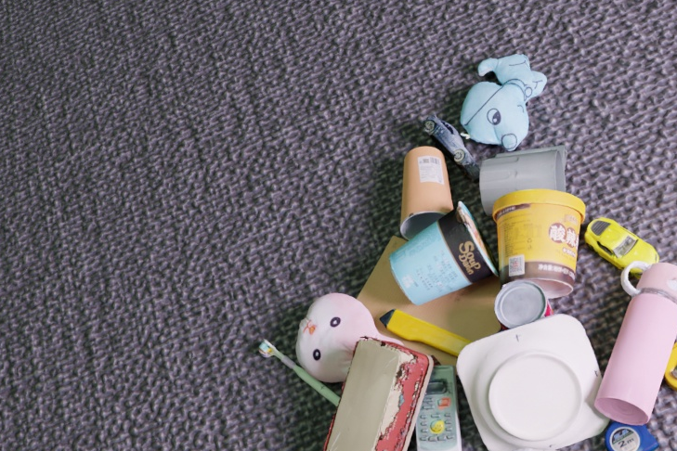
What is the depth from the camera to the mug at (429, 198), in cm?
119.4
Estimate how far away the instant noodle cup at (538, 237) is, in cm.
109.4
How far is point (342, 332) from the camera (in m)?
1.121
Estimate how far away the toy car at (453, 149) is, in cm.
121.9
